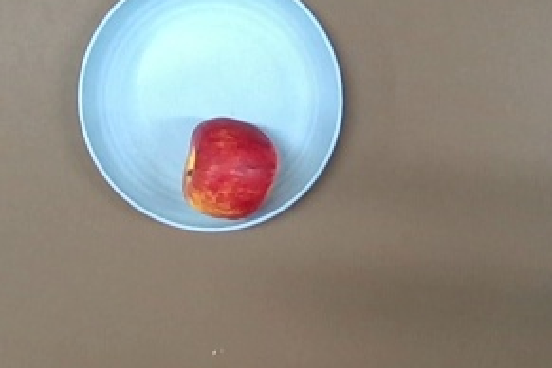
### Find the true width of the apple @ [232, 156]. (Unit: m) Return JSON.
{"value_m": 0.061}

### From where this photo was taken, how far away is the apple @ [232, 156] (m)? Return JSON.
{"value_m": 0.506}

